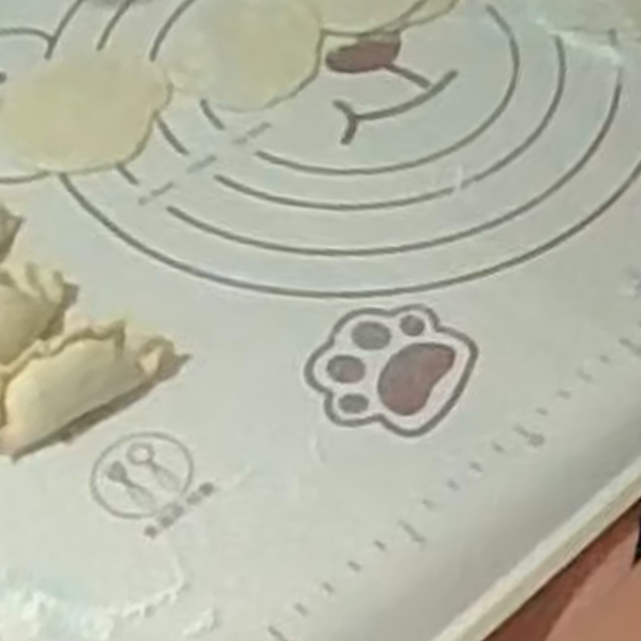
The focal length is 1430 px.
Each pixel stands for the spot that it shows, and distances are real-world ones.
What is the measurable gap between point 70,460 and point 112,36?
20.4cm

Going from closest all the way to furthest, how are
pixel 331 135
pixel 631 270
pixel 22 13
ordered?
pixel 631 270
pixel 331 135
pixel 22 13

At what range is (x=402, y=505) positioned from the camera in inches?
16.06

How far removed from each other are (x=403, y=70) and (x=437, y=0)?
0.137 feet

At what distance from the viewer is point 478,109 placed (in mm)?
517

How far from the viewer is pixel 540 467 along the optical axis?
414 millimetres

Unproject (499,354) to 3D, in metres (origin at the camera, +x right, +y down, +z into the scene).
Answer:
(0.056, 0.011, 0.441)

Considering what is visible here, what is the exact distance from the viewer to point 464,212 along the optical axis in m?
0.48

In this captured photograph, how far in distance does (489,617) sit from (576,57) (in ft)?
0.77

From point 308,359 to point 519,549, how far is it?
93 mm

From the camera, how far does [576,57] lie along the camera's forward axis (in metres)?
0.53

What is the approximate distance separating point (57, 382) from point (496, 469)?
0.13m

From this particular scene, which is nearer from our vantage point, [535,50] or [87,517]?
[87,517]

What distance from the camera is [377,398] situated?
43.7cm

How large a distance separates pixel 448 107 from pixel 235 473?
0.17 m

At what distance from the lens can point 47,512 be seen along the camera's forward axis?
418 millimetres

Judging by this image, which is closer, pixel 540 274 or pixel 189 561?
pixel 189 561

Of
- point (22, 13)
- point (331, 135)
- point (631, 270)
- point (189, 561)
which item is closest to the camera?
point (189, 561)

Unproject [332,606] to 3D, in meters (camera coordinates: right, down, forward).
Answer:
(0.003, 0.078, 0.389)

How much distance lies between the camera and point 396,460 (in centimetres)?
41.9

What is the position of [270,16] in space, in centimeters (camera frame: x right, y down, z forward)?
(-1.9, -11.9, 56.2)

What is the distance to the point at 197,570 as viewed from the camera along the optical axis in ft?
1.31

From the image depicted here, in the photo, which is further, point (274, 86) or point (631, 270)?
point (274, 86)
